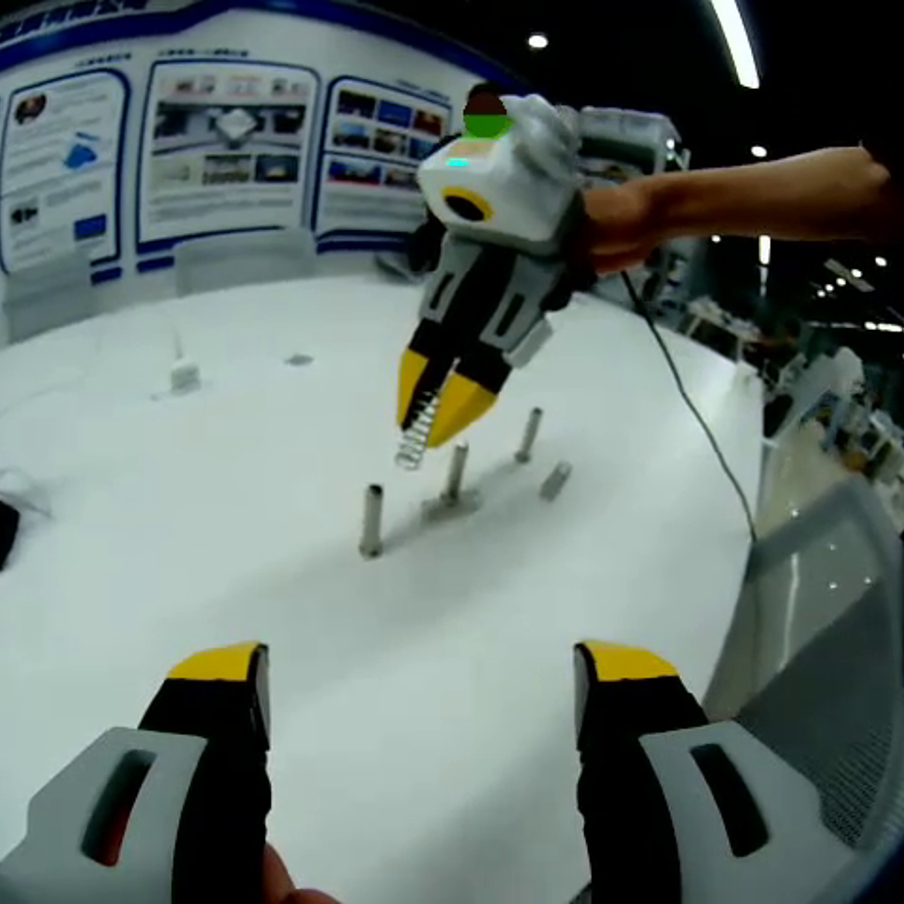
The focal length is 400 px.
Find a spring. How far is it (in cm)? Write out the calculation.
Pixel: (415, 437)
Opposite edges: (406, 467), (430, 394)
Span in the image = √((430 - 406)² + (467 - 394)²) = 77 px
True span ≈ 4.7 cm
Distance from the camera = focal length · true span / span in the image = 400 · 4.7 / 77 = 24.4 cm
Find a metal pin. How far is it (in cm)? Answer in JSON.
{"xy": [535, 413], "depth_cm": 37.5}
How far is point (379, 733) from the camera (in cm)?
17.6
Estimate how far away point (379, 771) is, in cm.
15.8
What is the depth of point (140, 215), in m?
1.31
